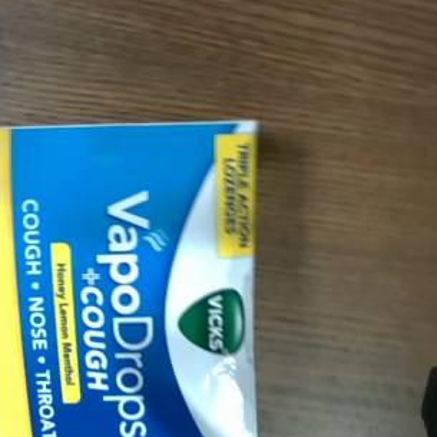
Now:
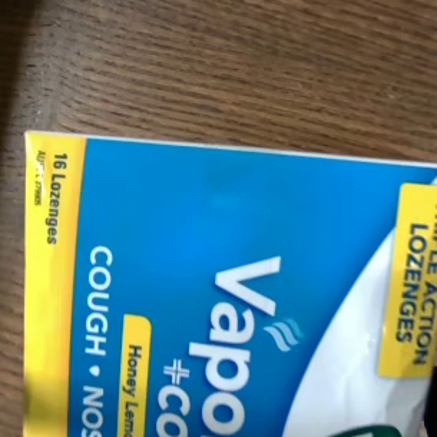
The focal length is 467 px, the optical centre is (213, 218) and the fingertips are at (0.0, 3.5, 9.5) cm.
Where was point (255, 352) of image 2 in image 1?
[140, 255]
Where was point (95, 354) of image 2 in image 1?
[34, 274]
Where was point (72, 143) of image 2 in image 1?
[1, 133]
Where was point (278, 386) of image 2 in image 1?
[158, 274]
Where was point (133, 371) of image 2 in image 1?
[62, 281]
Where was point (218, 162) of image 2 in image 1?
[98, 135]
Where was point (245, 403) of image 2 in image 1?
[139, 289]
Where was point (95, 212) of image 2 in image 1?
[22, 177]
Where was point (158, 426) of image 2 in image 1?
[83, 316]
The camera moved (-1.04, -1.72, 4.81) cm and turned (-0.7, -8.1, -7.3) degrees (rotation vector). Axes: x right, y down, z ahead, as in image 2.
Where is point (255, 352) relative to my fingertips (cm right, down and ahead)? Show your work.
Same point in image 1: (140, 255)
Lens distortion: small
With the camera's turn undone = (140, 255) rotated by (0.7, 8.1, 7.3) degrees = (203, 244)
Disparity in y = 244 - 352 = -108 px
Pixels from centre = 244 - 218 = 26 px
Depth = (focal length * move down - pixels from centre * move ahead) / disparity = (467 * (-1.72) - 26 * 4.81) / (-108) = (-803.24 - 125.06) / (-108) = -928.3 / (-108) = 8.6 cm
Right of the camera = (x - centre x) * depth / focal length = (255 - 213) * 8.6 / 467 = 0.8 cm
Down from the camera = (y - centre y) * depth / focal length = (352 - 218) * 8.6 / 467 = 2.5 cm
Offset = (right, down, depth) - fingertips = (0.8, 2.5, 8.6) - (0.0, 3.5, 9.5) = (0.8, -1.0, -0.9) cm
Is that point where the fingertips would close? maybe
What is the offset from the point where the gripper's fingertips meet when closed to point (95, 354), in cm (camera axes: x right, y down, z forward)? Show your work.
Same point in image 1: (34, 274)
Lens distortion: small
With the camera's turn undone = (34, 274) rotated by (0.7, 8.1, 7.3) degrees = (101, 248)
Disparity in y = 248 - 354 = -106 px
Pixels from centre = 248 - 218 = 30 px
Depth = (focal length * move down - pixels from centre * move ahead) / disparity = (467 * (-1.72) - 30 * 4.81) / (-106) = (-803.24 - 144.3) / (-106) = -947.54 / (-106) = 8.9 cm
Right of the camera = (x - centre x) * depth / focal length = (95 - 213) * 8.9 / 467 = -2.2 cm
Down from the camera = (y - centre y) * depth / focal length = (354 - 218) * 8.9 / 467 = 2.6 cm
Offset = (right, down, depth) - fingertips = (-2.2, 2.6, 8.9) - (0.0, 3.5, 9.5) = (-2.2, -0.9, -0.6) cm
Is that point where the fingertips would close? maybe
